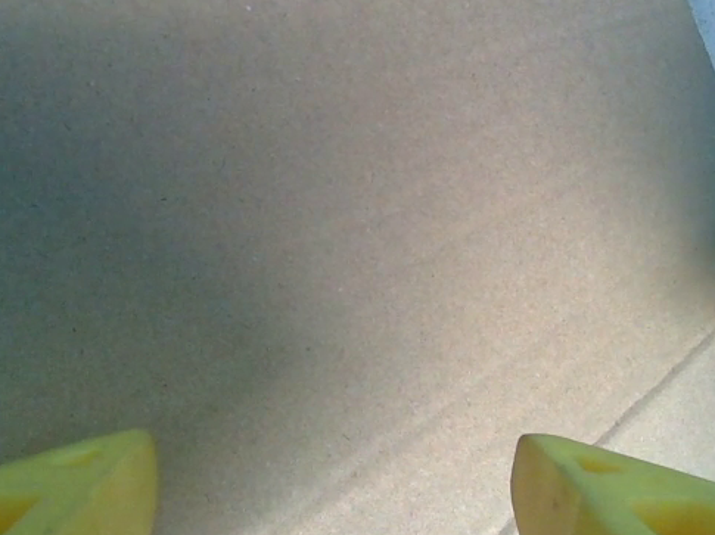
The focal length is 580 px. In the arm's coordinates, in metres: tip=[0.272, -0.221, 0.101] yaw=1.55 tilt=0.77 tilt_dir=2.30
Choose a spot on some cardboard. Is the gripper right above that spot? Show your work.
Cardboard: at (465, 90)
Going straight down, the gripper lands at: (199, 395)
Offset right in the picture ~ 0.101 m
Offset up in the picture ~ 0.094 m
Picture right, in the arm's axes = (cos(yaw), sin(yaw)) = (cos(1.55), sin(1.55)) = (0.021, 1.000)
Picture up, in the arm's axes = (-sin(yaw), cos(yaw)) = (-1.000, 0.021)
Move = offset right * picture right + offset up * picture up = 0.101 * (0.021, 1.000) + 0.094 * (-1.000, 0.021) = (-0.092, 0.103) m
Goal = tip + move = (0.272, -0.221) + (-0.092, 0.103) = (0.180, -0.118) m
Distance to move = sqrt((-0.092)**2 + 0.103**2) = 0.138 m
Lined up (within 0.02 m)? 0.138 >= 0.02, so no
